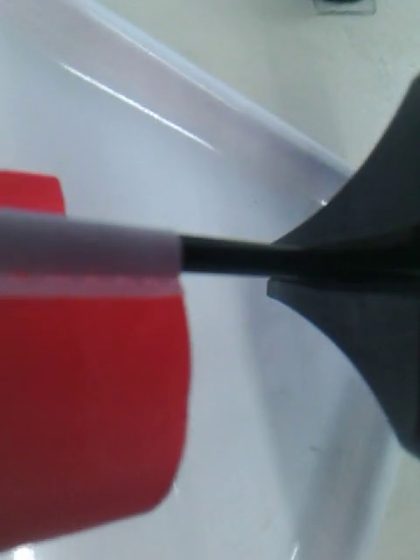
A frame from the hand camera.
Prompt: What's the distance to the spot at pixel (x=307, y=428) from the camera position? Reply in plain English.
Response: Relative to the camera, the spot at pixel (x=307, y=428) sits at a depth of 14.1cm.

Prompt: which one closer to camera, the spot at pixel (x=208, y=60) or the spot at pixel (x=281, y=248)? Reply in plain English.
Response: Out of the spot at pixel (x=208, y=60) and the spot at pixel (x=281, y=248), closest to the camera is the spot at pixel (x=281, y=248).

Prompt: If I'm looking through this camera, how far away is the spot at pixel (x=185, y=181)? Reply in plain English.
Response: From the viewpoint of this photo, the spot at pixel (x=185, y=181) is 14.8cm away.

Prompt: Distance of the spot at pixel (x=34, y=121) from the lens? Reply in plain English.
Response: The spot at pixel (x=34, y=121) appears at a camera distance of 13.7cm.

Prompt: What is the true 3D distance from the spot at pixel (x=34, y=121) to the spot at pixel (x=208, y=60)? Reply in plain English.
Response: The spot at pixel (x=208, y=60) lies at a distance from the spot at pixel (x=34, y=121) of about 6.9cm.

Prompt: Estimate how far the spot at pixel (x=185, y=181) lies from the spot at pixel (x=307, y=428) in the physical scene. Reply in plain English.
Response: A string stretched from the spot at pixel (x=307, y=428) to the spot at pixel (x=185, y=181) would measure 9.1cm.

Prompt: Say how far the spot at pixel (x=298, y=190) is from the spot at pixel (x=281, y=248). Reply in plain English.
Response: A string stretched from the spot at pixel (x=298, y=190) to the spot at pixel (x=281, y=248) would measure 6.1cm.

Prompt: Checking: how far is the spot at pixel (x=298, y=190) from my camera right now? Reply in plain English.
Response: From the viewpoint of this photo, the spot at pixel (x=298, y=190) is 16.0cm away.

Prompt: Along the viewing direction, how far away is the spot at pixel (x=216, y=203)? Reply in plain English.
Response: Looking through the camera, the spot at pixel (x=216, y=203) is about 14.9cm away.

